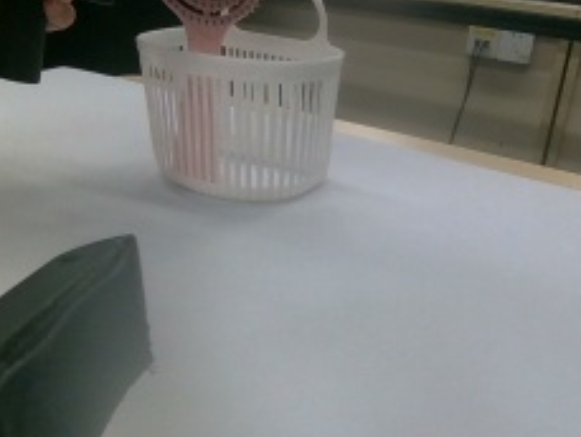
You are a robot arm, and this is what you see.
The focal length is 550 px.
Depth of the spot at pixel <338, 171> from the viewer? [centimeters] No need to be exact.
Roughly 43 cm.
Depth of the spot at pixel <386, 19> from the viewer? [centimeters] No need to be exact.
Roughly 152 cm.
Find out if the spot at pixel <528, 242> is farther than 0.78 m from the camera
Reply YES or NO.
NO.
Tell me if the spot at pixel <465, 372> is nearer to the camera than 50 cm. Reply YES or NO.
YES.
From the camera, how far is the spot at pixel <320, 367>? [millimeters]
Roughly 230 mm.
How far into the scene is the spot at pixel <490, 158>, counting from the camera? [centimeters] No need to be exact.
Roughly 53 cm.
